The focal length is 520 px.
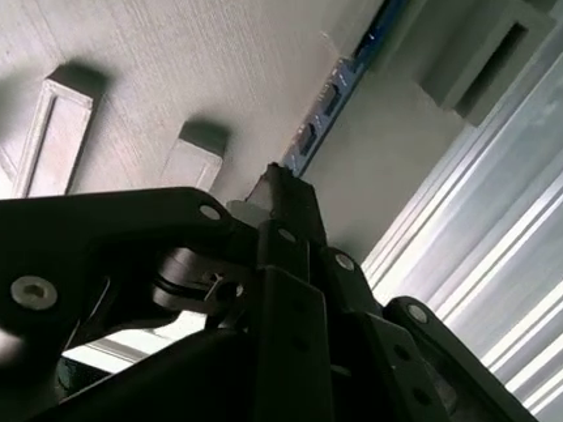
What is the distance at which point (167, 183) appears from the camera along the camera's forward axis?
0.189 metres

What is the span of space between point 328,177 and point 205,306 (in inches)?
3.78

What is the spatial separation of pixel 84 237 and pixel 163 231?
0.018m

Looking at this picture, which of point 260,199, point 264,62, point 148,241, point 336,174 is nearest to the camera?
point 148,241

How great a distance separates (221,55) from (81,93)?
0.157 ft

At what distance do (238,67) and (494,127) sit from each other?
0.096 metres

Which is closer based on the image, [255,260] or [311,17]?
[255,260]

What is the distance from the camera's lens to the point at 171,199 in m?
0.116

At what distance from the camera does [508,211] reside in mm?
214

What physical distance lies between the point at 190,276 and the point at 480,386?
6.5cm

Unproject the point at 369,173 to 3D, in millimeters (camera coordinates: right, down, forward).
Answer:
(33, -14, 199)

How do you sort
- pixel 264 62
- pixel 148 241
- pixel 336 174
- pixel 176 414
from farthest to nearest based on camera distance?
pixel 336 174
pixel 264 62
pixel 148 241
pixel 176 414

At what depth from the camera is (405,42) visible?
175 mm

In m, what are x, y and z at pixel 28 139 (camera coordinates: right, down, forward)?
(-0.087, -0.025, 0.174)

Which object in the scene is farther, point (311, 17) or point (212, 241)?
point (311, 17)

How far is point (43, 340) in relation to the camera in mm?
68

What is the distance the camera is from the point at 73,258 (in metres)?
0.083

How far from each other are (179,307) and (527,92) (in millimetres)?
148

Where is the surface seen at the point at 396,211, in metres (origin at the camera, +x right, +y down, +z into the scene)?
(0.045, 0.000, 0.207)

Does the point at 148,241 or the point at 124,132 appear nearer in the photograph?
the point at 148,241

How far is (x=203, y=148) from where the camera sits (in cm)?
17.8

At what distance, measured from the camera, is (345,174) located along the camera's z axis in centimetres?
19.9

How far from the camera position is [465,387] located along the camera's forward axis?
109 mm
